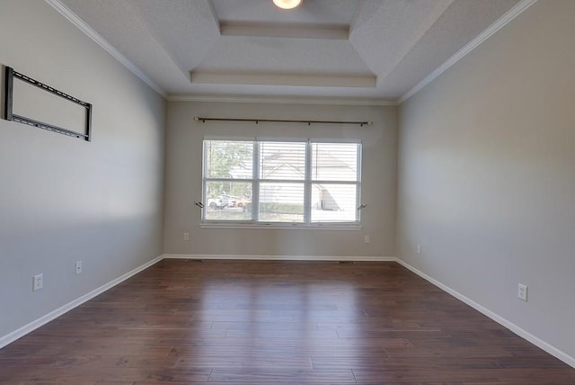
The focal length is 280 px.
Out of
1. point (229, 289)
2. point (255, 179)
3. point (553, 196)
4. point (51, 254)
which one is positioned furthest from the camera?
point (255, 179)

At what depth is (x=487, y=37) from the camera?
2484mm

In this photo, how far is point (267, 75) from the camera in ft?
12.2

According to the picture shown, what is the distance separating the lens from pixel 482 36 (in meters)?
2.51

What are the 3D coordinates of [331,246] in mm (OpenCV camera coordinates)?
(698, 853, 4371)

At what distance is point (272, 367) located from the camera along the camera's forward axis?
1.72 meters

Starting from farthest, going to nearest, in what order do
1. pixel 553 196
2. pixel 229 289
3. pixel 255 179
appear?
pixel 255 179 > pixel 229 289 > pixel 553 196

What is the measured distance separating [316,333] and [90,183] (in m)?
2.46

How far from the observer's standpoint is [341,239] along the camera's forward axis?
4.38 metres

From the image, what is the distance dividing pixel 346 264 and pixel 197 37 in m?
3.49

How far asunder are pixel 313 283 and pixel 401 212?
189 cm

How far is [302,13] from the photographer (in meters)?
2.83

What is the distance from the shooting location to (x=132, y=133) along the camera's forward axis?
3383mm

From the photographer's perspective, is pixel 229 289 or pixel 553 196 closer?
pixel 553 196

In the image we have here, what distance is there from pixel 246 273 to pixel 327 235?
4.74ft

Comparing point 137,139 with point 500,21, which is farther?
point 137,139

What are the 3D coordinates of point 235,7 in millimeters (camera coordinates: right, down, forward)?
(-505, -1805, 2725)

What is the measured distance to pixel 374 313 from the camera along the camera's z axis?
2494mm

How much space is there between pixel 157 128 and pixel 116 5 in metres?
1.93

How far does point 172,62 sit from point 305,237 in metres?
2.96

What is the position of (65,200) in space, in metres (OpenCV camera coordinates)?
(-1.87, 0.06, 2.35)

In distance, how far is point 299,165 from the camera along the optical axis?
4.39m

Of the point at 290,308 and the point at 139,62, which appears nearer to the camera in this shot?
the point at 290,308
